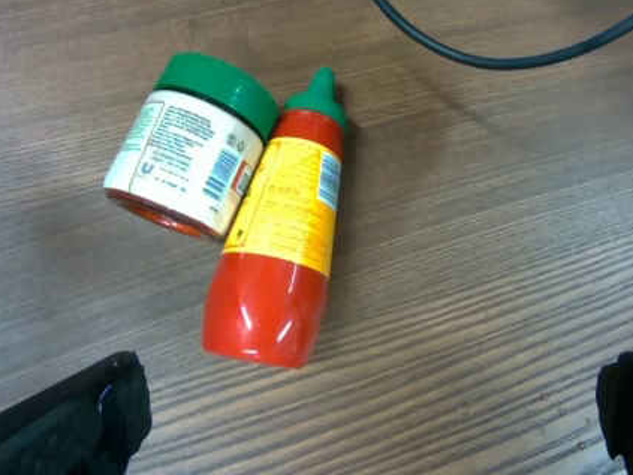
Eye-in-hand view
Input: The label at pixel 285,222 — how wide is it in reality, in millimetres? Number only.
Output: 48
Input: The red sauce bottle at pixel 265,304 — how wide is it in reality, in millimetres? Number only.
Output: 50
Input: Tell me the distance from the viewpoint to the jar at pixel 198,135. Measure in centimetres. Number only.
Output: 23.9
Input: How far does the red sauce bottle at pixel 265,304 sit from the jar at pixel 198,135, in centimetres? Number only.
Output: 8.9
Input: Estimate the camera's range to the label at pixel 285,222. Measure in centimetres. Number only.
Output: 24.8
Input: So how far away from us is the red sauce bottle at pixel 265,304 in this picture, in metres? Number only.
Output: 0.234
